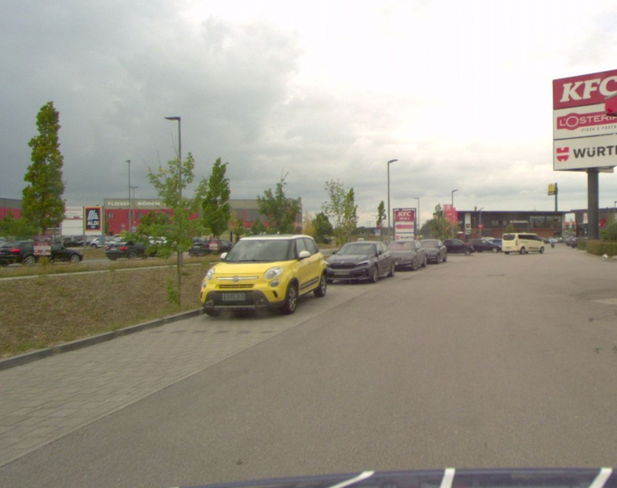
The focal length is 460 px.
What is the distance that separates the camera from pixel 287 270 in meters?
10.3

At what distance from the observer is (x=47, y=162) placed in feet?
79.7

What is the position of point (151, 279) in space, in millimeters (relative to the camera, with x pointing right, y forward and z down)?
(-5810, 21792, 1451)

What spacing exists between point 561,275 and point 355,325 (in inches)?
477

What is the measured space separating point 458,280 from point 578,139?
39.3m

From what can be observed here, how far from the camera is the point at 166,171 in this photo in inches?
683

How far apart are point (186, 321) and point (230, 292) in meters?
1.31

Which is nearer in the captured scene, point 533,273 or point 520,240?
point 533,273

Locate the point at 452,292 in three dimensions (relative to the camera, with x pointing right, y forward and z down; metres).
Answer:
(4.20, 12.84, 1.41)

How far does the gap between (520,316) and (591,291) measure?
4668mm

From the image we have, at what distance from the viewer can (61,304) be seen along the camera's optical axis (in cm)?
1761

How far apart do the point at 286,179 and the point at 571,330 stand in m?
18.5

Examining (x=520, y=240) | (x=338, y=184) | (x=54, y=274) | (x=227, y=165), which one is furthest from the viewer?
(x=520, y=240)

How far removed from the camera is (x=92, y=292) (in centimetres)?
1906

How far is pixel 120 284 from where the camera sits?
66.9 ft

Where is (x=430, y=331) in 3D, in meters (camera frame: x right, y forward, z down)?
(2.12, 7.70, 1.51)

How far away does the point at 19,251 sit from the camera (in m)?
29.7

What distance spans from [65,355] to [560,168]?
5066 centimetres

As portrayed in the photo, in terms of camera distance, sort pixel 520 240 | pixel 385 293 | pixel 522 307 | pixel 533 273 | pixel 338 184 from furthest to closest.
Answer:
pixel 520 240, pixel 338 184, pixel 533 273, pixel 385 293, pixel 522 307

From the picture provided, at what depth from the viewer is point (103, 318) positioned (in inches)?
693

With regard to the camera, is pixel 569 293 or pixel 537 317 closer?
pixel 537 317

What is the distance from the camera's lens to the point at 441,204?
53.2 m
